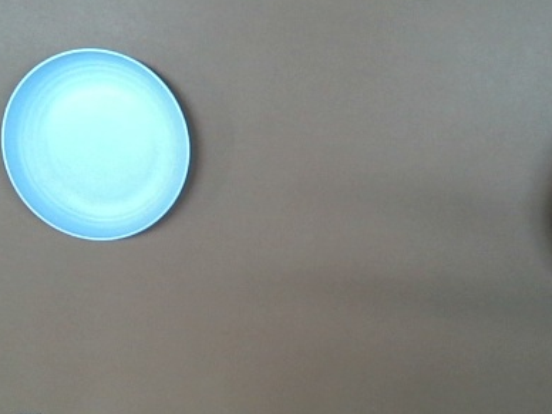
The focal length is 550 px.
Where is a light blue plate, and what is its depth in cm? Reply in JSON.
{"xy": [97, 138], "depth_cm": 59.2}
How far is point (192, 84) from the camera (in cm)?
58.2
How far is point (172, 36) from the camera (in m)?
0.570
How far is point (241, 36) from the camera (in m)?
0.569
